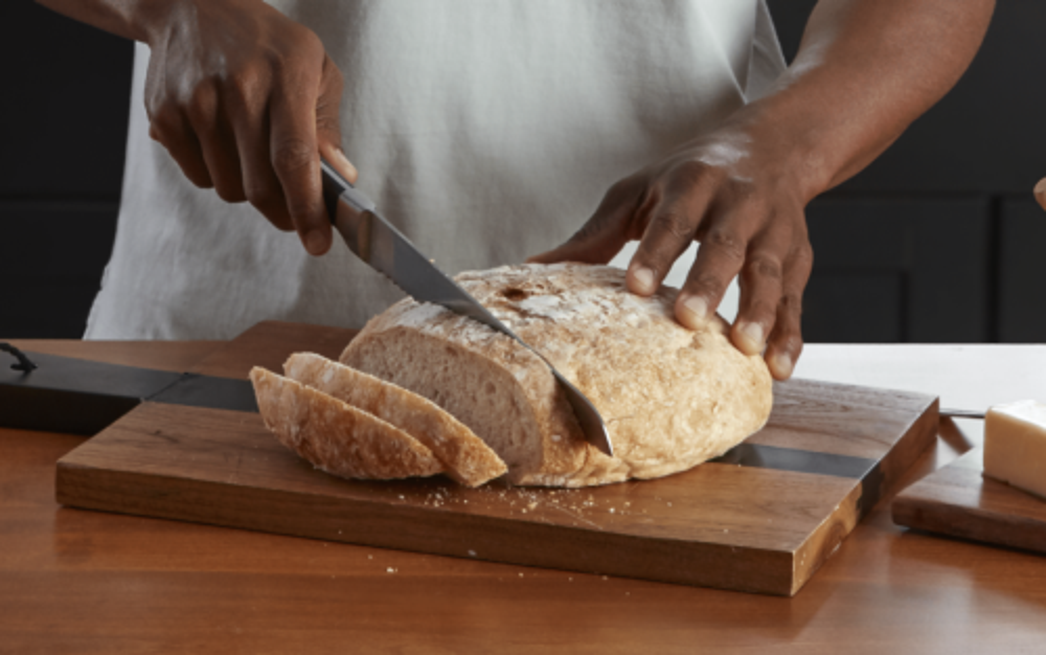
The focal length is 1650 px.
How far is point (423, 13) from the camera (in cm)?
108.9
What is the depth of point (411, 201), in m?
1.112
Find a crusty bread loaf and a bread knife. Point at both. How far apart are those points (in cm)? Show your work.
Crusty bread loaf: at (593, 352), depth ≈ 81.2 cm
Bread knife: at (429, 281), depth ≈ 84.9 cm
Offset across the image ≈ 9.0 cm
Depth offset = 84.9 - 81.2 = 3.7 cm
Distance = sqrt(offset across the image^2 + depth offset^2) = sqrt(9.0^2 + 3.7^2) = 9.7 cm
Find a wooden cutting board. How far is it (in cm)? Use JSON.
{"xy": [503, 524], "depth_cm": 76.4}
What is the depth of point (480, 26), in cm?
109.4
